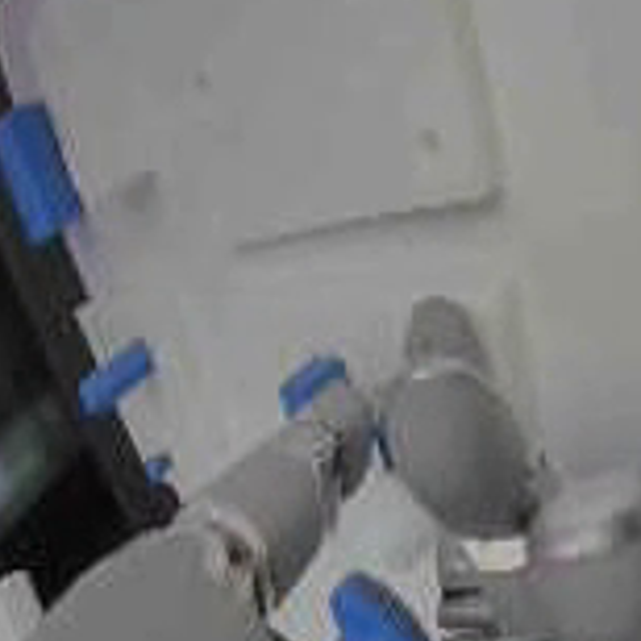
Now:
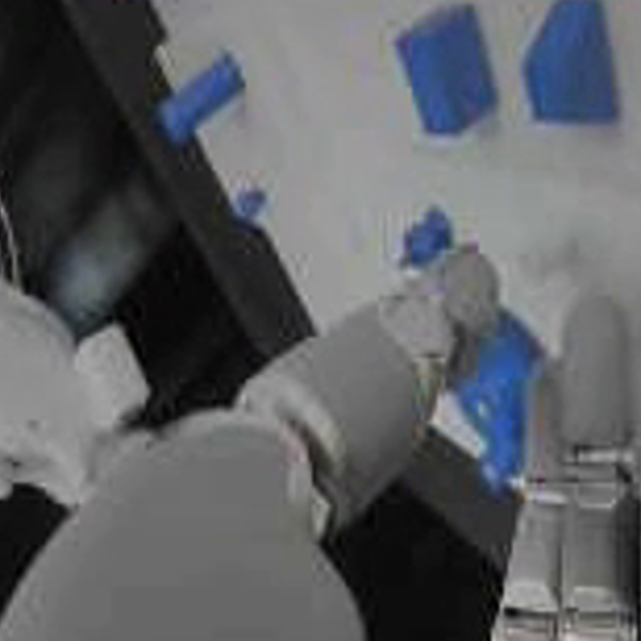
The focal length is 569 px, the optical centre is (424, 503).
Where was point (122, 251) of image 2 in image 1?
[28, 457]
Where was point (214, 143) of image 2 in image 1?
[131, 415]
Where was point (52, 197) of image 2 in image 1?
out of view
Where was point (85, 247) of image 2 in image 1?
out of view
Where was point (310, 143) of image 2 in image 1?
[213, 431]
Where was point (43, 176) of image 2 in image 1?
out of view
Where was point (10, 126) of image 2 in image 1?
out of view
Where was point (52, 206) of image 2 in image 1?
out of view
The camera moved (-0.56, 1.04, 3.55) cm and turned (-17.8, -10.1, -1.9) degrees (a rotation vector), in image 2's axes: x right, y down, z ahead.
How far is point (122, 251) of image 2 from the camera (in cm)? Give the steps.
Match in image 1: (28, 457)
Lens distortion: too large to triangulate
Estimated depth ≈ 120.6 cm
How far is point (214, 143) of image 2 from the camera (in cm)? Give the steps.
Match in image 1: (131, 415)
Lens distortion: too large to triangulate
Estimated depth ≈ 29.7 cm
